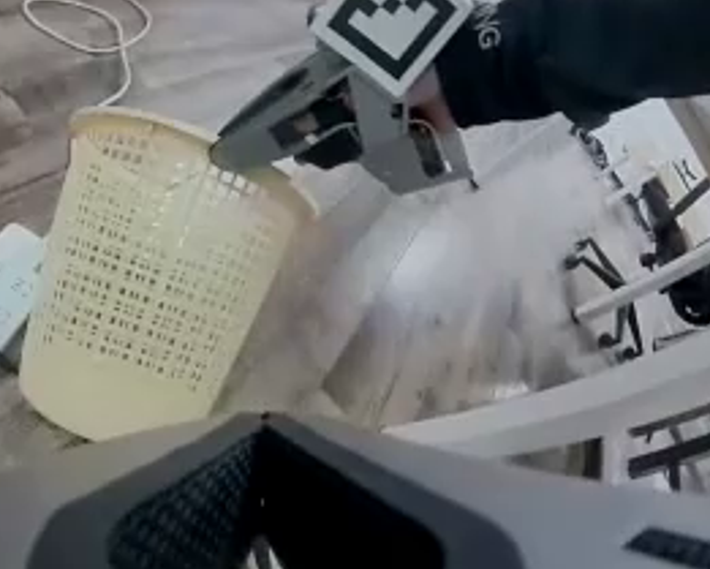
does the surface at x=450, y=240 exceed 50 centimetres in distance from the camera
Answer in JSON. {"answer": true}
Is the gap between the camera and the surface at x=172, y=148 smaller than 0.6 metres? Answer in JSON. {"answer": true}
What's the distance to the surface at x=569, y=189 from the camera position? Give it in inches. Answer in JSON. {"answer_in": 107.4}
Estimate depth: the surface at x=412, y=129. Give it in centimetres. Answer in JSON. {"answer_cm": 24.9}
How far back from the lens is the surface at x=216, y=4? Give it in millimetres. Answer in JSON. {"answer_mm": 883}
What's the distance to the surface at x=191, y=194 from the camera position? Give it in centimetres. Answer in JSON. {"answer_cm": 27.4}
